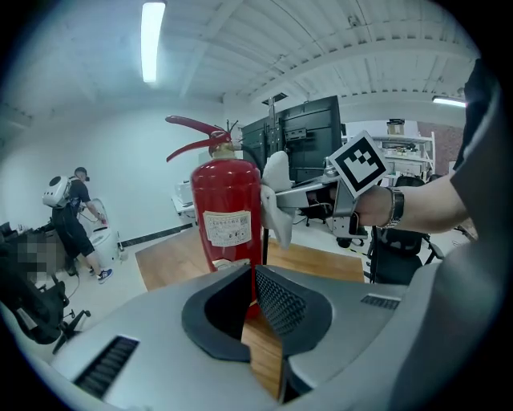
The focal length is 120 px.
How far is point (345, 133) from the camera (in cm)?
246.4
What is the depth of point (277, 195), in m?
0.213
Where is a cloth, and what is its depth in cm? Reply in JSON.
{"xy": [277, 173], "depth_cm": 21.9}
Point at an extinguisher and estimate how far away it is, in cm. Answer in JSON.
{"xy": [227, 217], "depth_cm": 17.2}
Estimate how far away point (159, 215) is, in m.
1.949
